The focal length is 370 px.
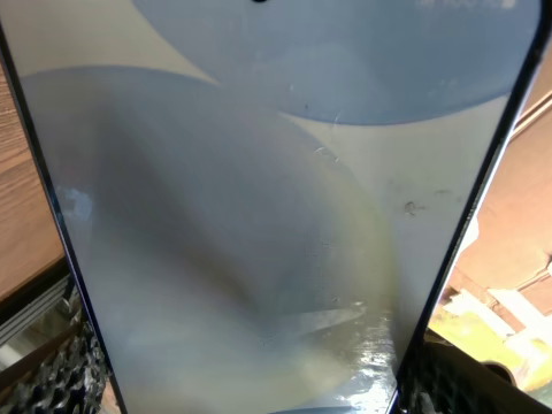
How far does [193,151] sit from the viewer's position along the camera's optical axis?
0.198ft

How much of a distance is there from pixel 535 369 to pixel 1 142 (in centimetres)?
128.9

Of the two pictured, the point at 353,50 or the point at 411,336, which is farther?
the point at 411,336

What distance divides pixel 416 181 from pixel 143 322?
0.206 ft

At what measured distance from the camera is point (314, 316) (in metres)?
0.080

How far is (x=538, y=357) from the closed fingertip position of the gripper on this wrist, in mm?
1213

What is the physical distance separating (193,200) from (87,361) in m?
0.048

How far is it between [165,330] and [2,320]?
0.359 m

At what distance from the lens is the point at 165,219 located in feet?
0.220

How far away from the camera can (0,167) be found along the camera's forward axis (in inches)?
8.59

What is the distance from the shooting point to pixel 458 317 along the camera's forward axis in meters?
1.046

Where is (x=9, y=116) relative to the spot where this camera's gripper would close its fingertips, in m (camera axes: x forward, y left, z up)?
(0.103, 0.142, 0.084)

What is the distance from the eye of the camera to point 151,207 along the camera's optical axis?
0.216 feet

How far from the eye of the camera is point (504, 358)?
1056 millimetres

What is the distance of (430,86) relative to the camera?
0.056 m

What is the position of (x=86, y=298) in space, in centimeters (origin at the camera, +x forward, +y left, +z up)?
(7.7, 4.0, -1.9)

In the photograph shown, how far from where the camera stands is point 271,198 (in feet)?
0.214

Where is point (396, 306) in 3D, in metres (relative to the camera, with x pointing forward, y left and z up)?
(0.078, -0.025, -0.021)

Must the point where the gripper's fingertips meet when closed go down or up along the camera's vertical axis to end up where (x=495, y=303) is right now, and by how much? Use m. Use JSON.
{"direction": "down", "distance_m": 0.214}

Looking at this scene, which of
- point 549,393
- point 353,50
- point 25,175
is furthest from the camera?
point 549,393

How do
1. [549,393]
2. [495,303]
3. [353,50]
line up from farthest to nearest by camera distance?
[549,393], [495,303], [353,50]

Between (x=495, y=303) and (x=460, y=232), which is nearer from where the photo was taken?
(x=460, y=232)

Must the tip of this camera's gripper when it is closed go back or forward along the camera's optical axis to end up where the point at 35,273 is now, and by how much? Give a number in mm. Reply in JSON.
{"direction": "forward", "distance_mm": 271}

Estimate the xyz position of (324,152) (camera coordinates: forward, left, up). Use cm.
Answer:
(6.1, -0.8, 0.9)

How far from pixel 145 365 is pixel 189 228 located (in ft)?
0.137

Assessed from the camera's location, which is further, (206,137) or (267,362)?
(267,362)

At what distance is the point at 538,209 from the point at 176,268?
0.963 metres
